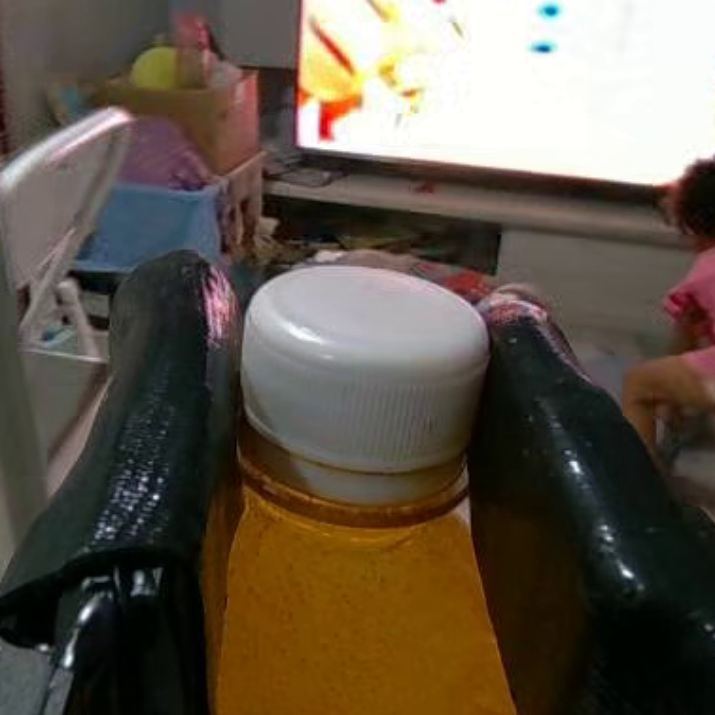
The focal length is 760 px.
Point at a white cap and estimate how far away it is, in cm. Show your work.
Pixel: (362, 358)
Endpoints: (242, 355), (480, 383)
Size in pixels = √((480 - 242)² + (383 - 355)²) = 240 px
Actual size ≈ 2.6 cm
Distance = focal length × actual size / size in pixels = 760 × 2.6 / 240 = 8.2 cm
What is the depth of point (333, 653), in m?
0.092
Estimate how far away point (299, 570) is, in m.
0.087
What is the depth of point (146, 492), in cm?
6.0
